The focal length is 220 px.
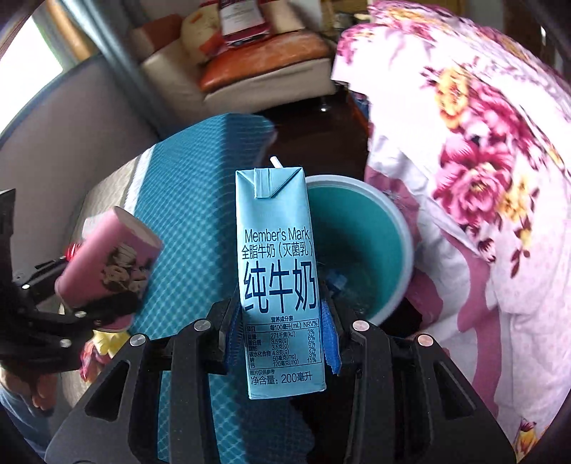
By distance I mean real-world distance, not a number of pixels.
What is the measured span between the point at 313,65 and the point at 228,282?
1.03 m

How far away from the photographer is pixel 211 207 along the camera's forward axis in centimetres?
27.6

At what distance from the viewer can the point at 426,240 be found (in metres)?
0.29

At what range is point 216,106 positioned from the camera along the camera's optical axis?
3.126 ft

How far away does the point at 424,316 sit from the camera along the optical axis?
0.38m

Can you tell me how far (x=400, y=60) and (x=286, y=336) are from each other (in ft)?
1.47

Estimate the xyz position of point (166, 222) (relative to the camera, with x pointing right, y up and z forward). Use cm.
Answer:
(-17.2, 1.1, 29.6)

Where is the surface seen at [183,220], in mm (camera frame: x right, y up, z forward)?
(-138, 14, 286)

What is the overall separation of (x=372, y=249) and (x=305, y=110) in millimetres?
1083

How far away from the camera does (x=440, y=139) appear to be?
8.55 inches

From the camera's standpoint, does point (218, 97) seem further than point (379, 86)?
Yes

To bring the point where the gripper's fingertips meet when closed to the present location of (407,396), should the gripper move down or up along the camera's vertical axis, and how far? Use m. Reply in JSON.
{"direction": "down", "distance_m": 0.022}

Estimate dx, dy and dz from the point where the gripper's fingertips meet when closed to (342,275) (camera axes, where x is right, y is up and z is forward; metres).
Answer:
(0.124, -0.057, 0.304)

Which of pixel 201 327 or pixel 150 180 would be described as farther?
pixel 150 180

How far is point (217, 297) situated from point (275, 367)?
14.4 centimetres

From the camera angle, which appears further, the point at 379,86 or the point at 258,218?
the point at 379,86

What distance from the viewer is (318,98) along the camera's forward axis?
3.548ft

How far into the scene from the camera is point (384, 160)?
39.2cm

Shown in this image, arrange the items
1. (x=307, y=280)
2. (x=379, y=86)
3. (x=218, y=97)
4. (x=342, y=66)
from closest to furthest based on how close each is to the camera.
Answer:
(x=307, y=280), (x=379, y=86), (x=342, y=66), (x=218, y=97)

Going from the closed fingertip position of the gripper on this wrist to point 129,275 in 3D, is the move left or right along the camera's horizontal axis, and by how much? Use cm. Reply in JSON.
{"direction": "left", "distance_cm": 10.6}

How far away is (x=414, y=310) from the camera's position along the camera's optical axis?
419 mm

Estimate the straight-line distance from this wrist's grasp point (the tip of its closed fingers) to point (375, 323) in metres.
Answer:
0.15

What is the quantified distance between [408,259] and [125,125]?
4.048ft

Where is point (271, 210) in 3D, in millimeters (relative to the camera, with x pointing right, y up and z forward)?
(-5, 10, 110)

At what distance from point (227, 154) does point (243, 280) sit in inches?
11.51

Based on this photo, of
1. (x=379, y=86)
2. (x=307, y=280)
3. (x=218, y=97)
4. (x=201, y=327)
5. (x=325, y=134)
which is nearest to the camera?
(x=201, y=327)

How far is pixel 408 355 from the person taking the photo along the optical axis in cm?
6.2
